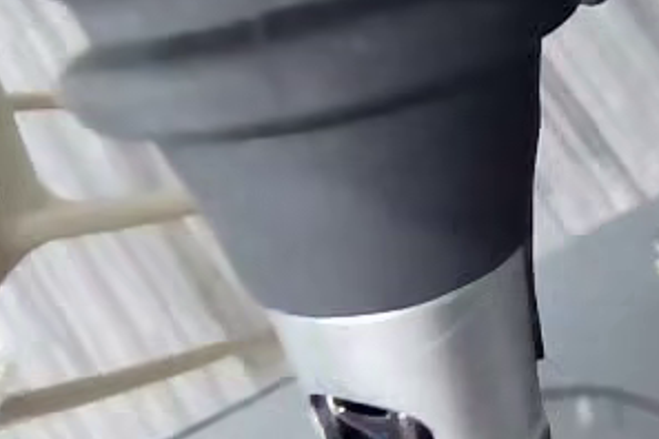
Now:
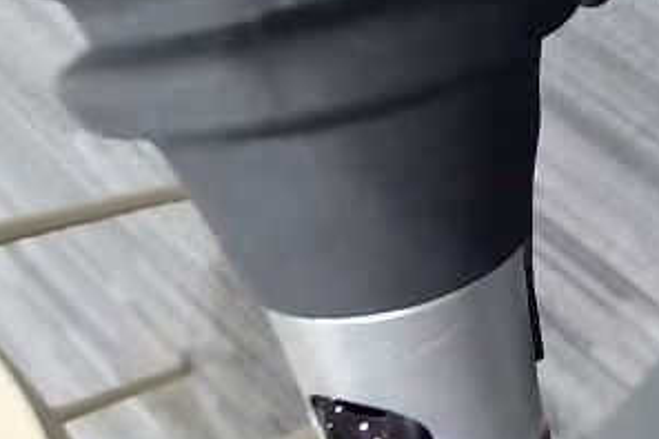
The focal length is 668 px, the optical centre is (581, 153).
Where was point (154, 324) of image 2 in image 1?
hidden
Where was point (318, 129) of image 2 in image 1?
on the gripper
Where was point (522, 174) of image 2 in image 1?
on the gripper
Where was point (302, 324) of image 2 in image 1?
on the gripper
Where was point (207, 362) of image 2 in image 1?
hidden
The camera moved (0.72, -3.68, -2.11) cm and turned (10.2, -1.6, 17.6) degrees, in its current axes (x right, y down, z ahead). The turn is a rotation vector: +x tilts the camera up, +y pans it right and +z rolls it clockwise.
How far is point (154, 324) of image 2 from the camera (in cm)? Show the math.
Same point in image 1: hidden, so can't triangulate
Depth by eye ≈ 122.3 cm
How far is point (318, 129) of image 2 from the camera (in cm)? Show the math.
Same point in image 1: it moves with the camera, so can't triangulate
Depth by eye ≈ 5.8 cm
